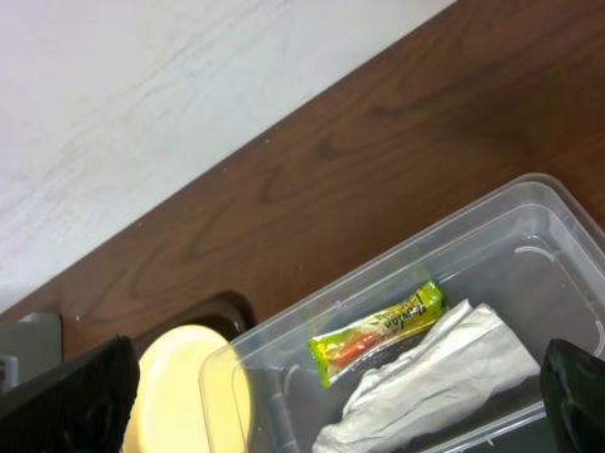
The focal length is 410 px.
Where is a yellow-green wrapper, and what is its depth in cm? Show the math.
Position in the image: (401, 321)
Endpoints: (317, 364), (440, 292)
Apparent span = √((440 - 317)² + (364 - 292)²) = 143 px
Physical span ≈ 12.6 cm
Distance from the camera = focal length · physical span / apparent span = 410 · 12.6 / 143 = 36.1 cm
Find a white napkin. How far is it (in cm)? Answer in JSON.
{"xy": [470, 360], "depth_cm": 32.1}
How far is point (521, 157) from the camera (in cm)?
37.7
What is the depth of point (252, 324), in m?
0.461
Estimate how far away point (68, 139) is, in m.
0.456
